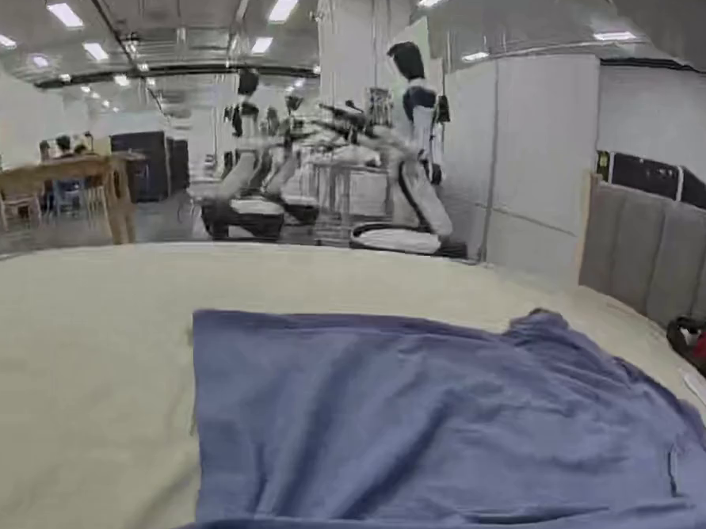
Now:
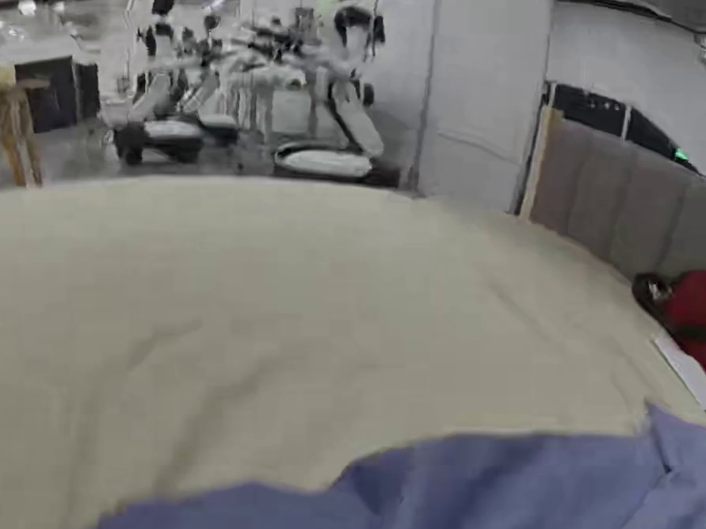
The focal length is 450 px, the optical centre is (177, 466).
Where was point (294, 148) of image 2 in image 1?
[368, 226]
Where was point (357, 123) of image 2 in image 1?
[427, 202]
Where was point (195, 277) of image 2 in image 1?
[271, 307]
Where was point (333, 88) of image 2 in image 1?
[404, 168]
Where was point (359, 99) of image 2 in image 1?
[428, 178]
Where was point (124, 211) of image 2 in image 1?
[215, 263]
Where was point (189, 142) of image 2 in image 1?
[272, 220]
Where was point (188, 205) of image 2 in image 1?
[269, 262]
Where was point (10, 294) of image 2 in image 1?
[124, 310]
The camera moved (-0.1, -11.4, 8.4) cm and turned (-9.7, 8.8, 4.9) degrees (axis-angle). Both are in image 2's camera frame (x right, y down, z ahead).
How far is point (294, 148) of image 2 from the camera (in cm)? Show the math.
Same point in image 1: (368, 226)
Lens distortion: too large to triangulate
Estimated depth ~ 212.7 cm
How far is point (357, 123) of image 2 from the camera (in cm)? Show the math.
Same point in image 1: (427, 202)
Lens distortion: too large to triangulate
Estimated depth ~ 189.0 cm
